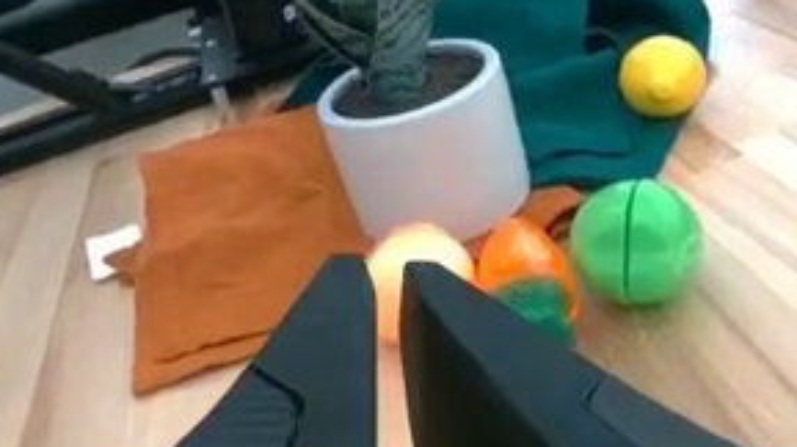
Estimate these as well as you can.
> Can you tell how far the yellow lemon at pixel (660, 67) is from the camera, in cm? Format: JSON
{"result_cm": 47.6}
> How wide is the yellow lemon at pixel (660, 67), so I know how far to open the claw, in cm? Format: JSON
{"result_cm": 4.3}
